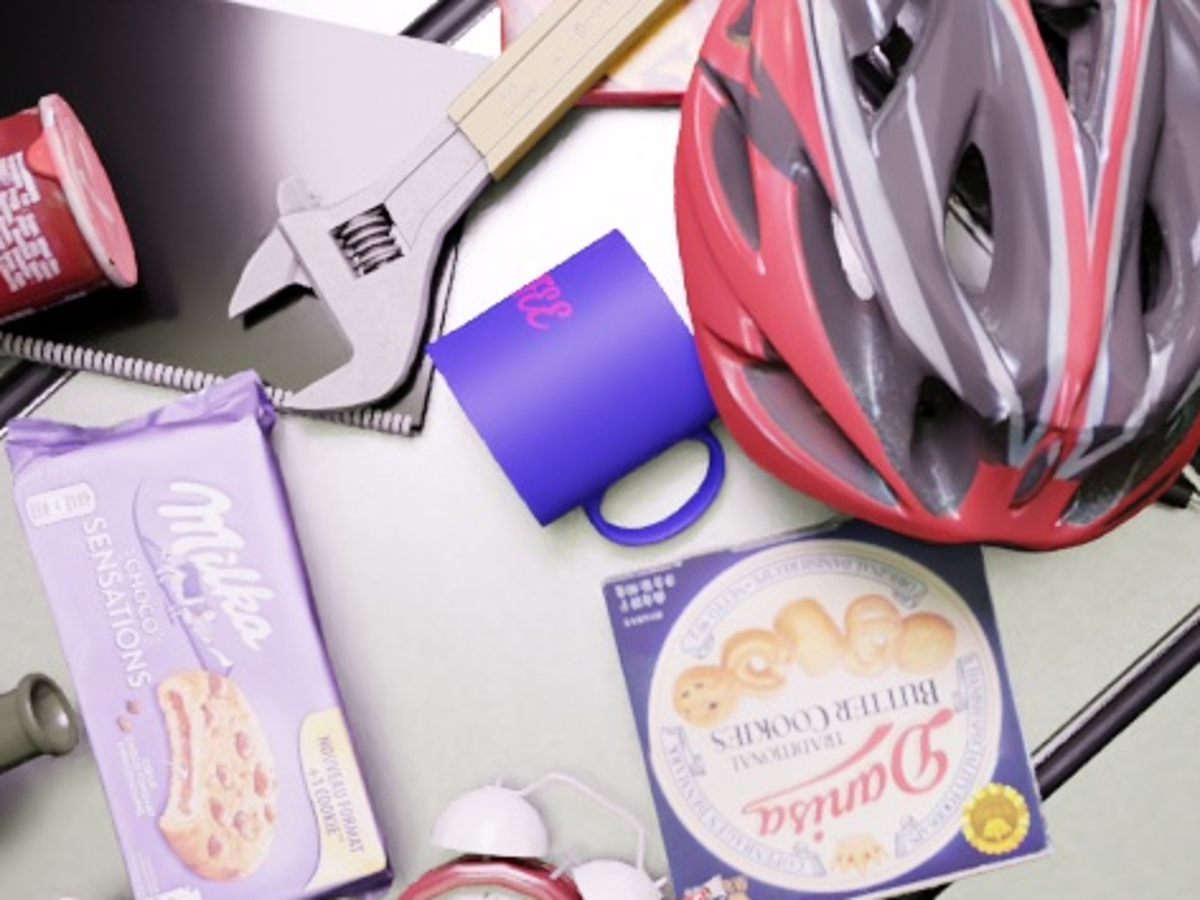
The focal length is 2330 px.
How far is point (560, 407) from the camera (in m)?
0.83
